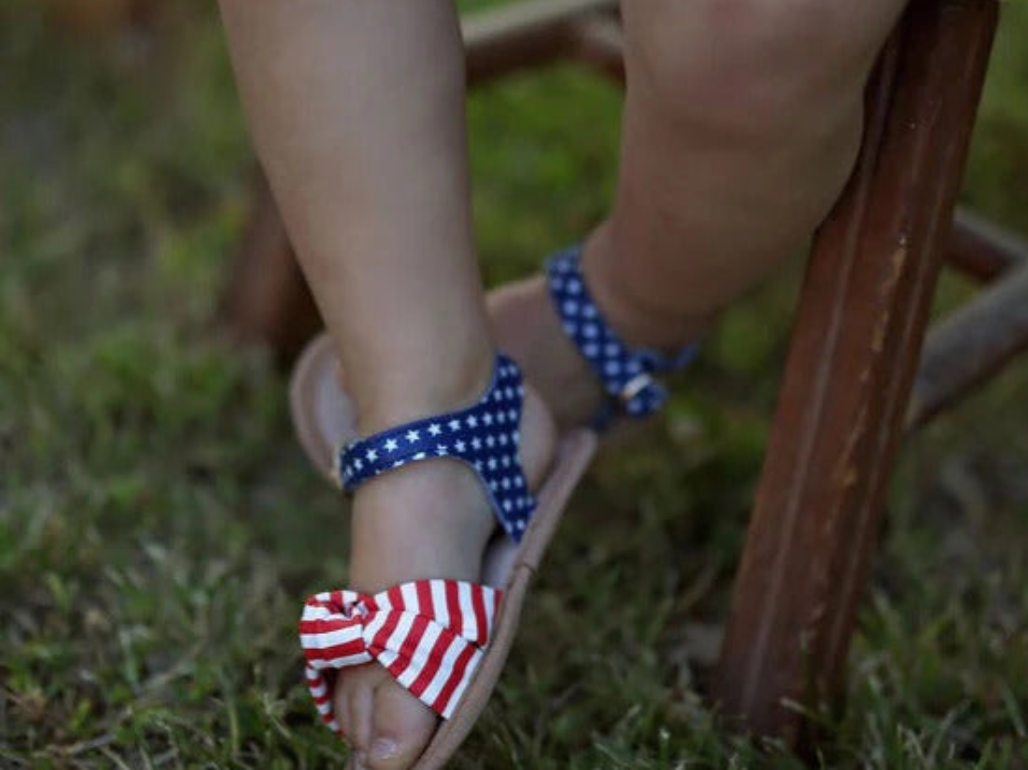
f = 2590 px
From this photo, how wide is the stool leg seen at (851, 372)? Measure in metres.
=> 0.035 meters
